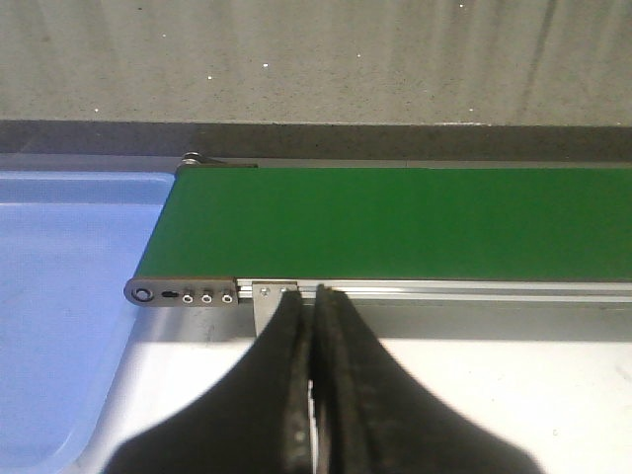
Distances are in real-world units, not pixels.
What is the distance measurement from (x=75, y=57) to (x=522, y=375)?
0.628 meters

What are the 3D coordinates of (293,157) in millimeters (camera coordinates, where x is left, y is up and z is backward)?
(25, 61, -515)

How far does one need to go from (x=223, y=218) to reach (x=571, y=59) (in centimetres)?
50.3

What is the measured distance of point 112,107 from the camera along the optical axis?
516 mm

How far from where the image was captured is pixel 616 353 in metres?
0.387

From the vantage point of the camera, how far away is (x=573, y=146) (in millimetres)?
498

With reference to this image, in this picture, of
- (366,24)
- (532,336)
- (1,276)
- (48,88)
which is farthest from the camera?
(366,24)

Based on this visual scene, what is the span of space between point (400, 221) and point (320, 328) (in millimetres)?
306

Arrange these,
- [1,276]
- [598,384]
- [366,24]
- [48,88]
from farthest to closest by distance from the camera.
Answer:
[366,24] > [48,88] > [1,276] > [598,384]

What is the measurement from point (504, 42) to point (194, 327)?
1.854ft

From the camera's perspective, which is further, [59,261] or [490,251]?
[59,261]

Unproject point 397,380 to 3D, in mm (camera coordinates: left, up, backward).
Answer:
(-13, -26, -78)

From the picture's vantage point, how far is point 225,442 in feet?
0.199

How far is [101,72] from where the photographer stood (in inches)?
23.34

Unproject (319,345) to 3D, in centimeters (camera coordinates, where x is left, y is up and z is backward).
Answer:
(-0.1, -2.9, -10.7)

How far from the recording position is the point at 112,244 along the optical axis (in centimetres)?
48.2

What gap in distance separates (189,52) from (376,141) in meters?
0.307

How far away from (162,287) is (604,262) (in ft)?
1.082

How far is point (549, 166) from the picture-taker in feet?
1.667

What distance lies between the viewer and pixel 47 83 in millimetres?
566

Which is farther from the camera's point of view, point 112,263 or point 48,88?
point 48,88

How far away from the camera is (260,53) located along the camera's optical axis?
0.648m

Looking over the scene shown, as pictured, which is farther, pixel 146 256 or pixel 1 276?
pixel 1 276
